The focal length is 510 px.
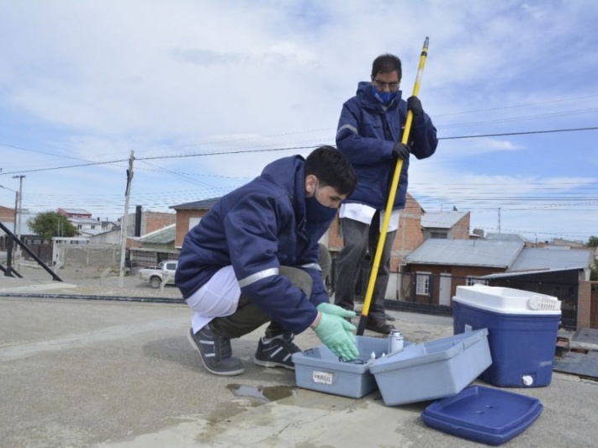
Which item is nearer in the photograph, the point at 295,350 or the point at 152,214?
the point at 295,350

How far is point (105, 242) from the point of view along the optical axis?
66.3 metres

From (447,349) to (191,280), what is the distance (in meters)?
1.27

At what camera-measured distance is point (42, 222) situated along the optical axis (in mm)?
69456

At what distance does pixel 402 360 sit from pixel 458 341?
0.35 metres

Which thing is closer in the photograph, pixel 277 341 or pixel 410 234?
pixel 277 341

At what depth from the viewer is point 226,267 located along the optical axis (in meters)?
2.54

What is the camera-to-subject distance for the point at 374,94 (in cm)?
362

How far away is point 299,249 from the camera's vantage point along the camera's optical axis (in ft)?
8.93

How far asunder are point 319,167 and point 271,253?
500 millimetres

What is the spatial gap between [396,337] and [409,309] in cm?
309

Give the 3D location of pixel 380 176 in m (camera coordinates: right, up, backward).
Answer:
(0.58, 0.33, -3.60)

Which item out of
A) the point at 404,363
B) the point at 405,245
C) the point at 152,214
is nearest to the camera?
the point at 404,363

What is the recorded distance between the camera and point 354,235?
357 centimetres

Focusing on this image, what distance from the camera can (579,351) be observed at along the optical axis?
350cm

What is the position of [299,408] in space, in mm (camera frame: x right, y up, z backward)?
(0, -770, -2127)

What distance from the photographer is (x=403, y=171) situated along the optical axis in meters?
3.71

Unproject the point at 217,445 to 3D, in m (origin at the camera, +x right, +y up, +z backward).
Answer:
(-0.27, -0.74, -1.70)

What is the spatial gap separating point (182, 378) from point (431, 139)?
2.45 m

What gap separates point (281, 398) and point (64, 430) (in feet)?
2.92

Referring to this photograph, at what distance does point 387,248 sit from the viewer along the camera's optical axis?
12.2ft

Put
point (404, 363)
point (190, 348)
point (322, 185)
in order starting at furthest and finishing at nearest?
point (190, 348), point (322, 185), point (404, 363)

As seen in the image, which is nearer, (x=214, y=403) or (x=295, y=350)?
(x=214, y=403)
